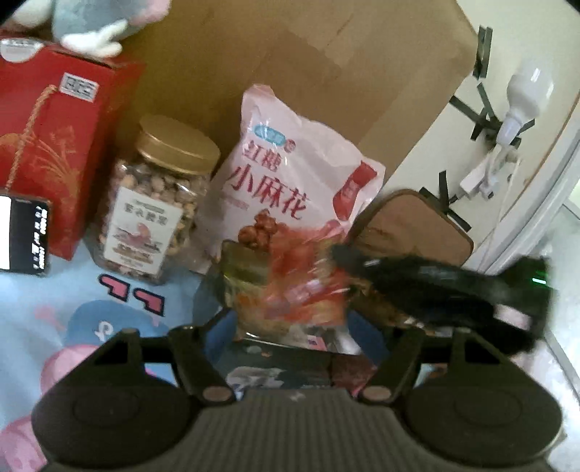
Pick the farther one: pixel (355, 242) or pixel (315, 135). It's pixel (355, 242).
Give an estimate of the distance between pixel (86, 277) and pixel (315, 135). 30.6 centimeters
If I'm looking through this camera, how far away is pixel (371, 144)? Roughly 36.4 centimeters from the viewpoint.
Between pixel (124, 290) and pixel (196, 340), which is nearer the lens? Pixel (196, 340) is nearer.
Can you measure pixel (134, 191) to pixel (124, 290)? Somewhere around 10.6 centimeters.
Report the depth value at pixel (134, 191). Somewhere near 19.7 centimeters.
